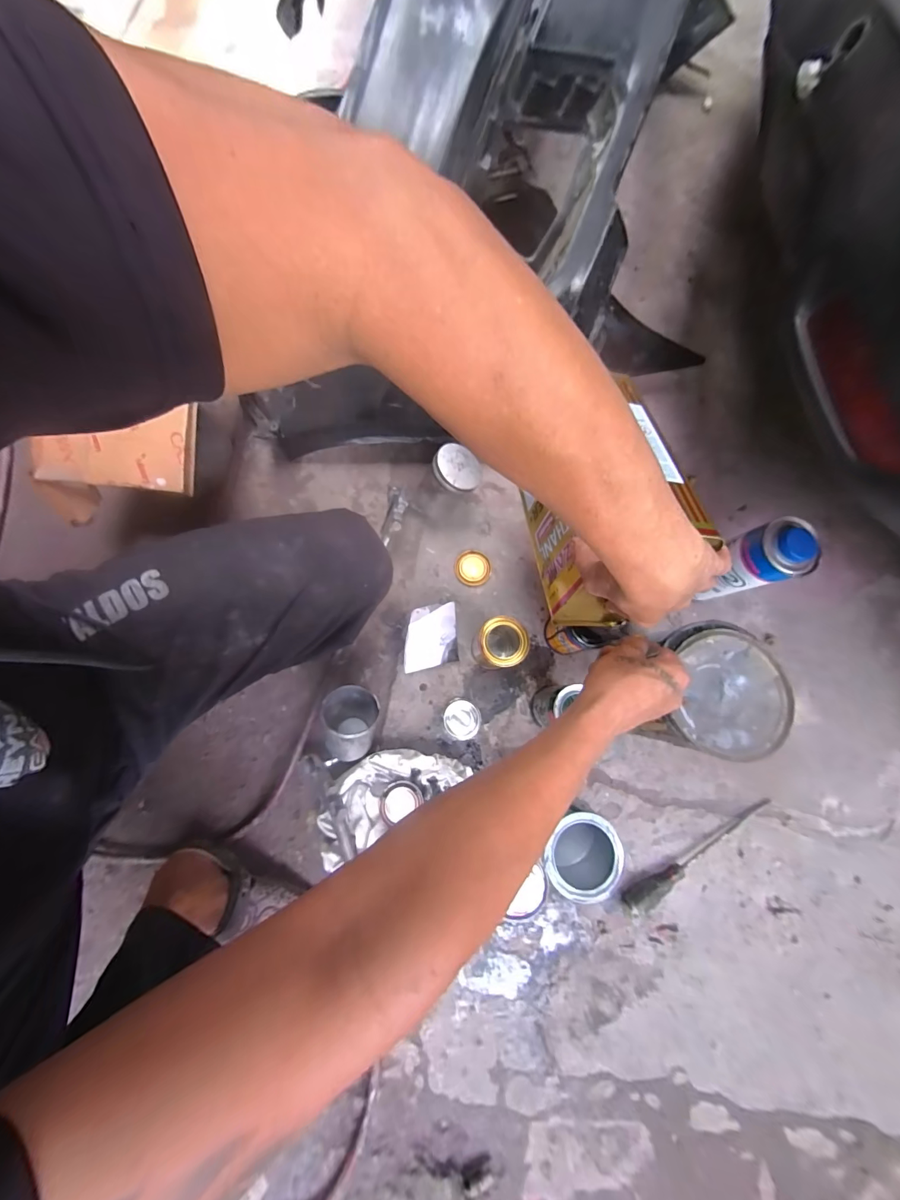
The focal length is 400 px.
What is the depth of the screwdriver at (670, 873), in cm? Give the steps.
Edge pixels: (637, 912), (762, 799)
Real size across the line of sight: about 26.7 cm
Apparent size = sqrt((762 - 637)^2 + (912 - 799)^2) = 169 px
Distance from the camera = focal length * real size / apparent size = 400 * 26.7 / 169 = 63.2 cm
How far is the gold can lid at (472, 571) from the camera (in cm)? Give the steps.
Edge pixels: (454, 568), (491, 568)
Real size across the line of sight: about 6.7 cm
Apparent size = 491 - 454 = 37 px
Distance from the camera = focal length * real size / apparent size = 400 * 6.7 / 37 = 72.4 cm
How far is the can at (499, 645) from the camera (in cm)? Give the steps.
Edge pixels: (476, 642), (530, 642)
Real size across the line of sight: about 8.7 cm
Apparent size = 530 - 476 = 54 px
Distance from the camera = focal length * real size / apparent size = 400 * 8.7 / 54 = 64.4 cm
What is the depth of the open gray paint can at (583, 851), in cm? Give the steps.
Edge pixels: (584, 811), (584, 904)
Real size across the line of sight: about 13.5 cm
Apparent size = 904 - 811 = 93 px
Distance from the camera = focal length * real size / apparent size = 400 * 13.5 / 93 = 58.1 cm
